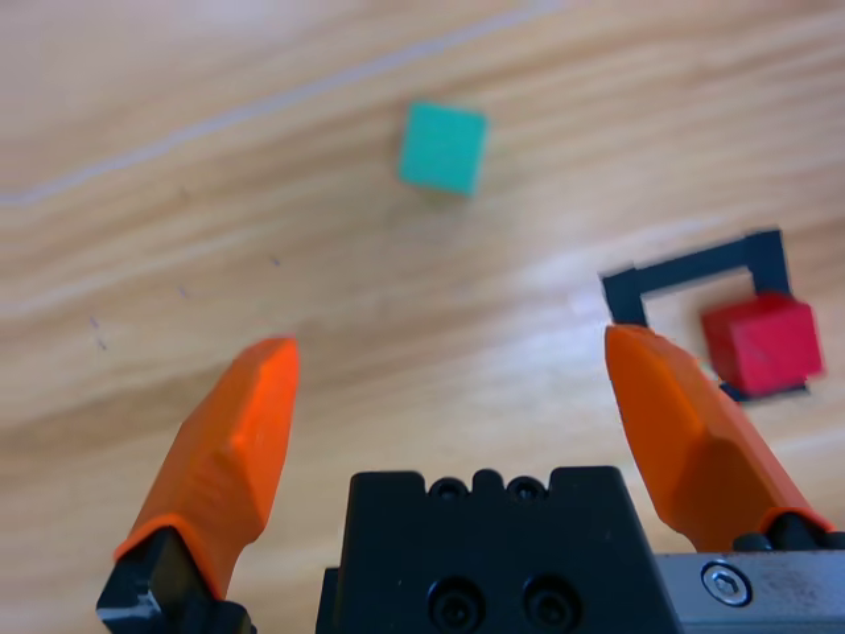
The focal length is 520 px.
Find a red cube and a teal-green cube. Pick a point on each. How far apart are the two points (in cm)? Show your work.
Red cube: at (763, 349), depth ≈ 26.9 cm
Teal-green cube: at (444, 138), depth ≈ 26.4 cm
Difference in the image plane ≈ 19.9 cm
Depth difference = 26.9 - 26.4 = 0.5 cm
Total distance = √(difference in the image plane² + depth difference²) = √(19.9² + 0.5²) = 19.9 cm
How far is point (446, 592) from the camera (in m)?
0.066
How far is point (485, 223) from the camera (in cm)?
31.0
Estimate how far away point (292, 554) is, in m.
0.367
